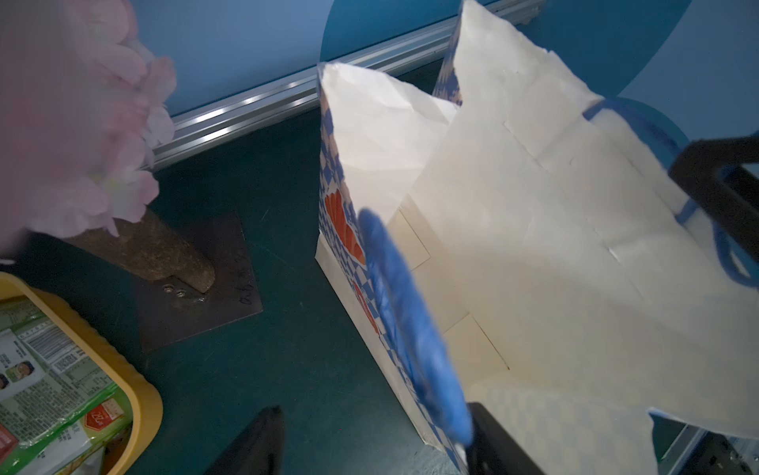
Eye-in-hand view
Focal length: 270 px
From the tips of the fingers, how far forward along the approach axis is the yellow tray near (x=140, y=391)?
11.5cm
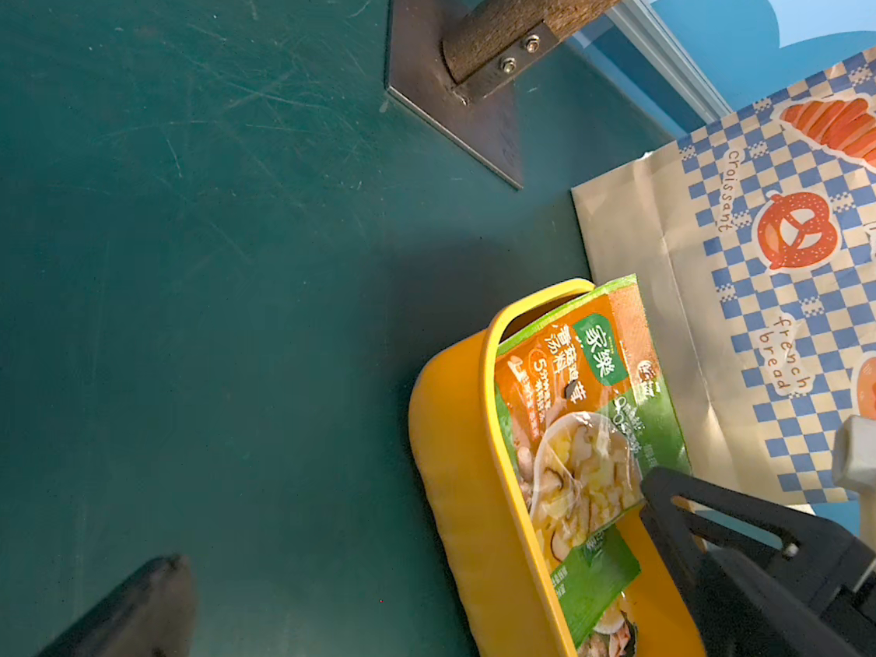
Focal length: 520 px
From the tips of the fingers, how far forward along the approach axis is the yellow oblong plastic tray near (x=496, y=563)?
7.2cm
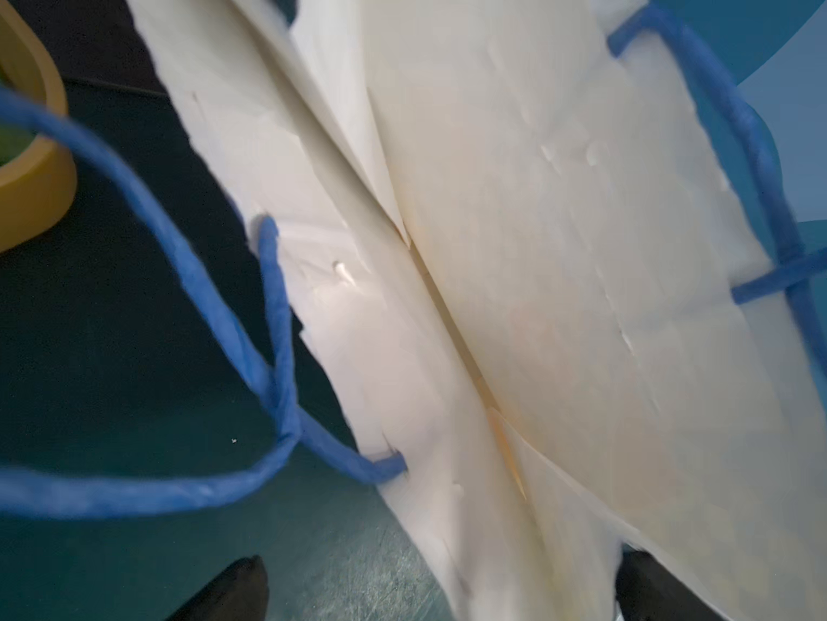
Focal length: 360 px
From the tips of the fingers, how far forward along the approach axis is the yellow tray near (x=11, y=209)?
9.7cm
